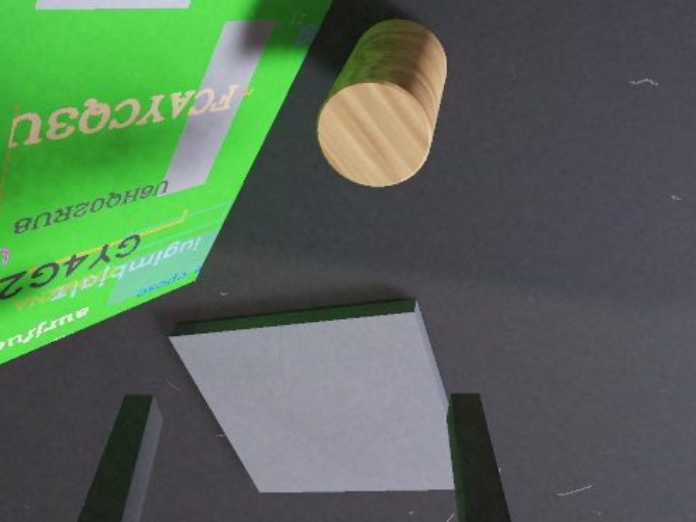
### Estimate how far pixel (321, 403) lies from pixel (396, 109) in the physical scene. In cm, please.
11.7 centimetres

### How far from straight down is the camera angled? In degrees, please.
38°

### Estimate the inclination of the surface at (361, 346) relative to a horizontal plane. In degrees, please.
0°

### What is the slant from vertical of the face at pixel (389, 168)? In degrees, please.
90°

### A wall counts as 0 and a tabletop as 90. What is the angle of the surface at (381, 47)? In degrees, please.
0°

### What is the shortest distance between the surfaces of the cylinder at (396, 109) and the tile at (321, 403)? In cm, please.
5.4 centimetres

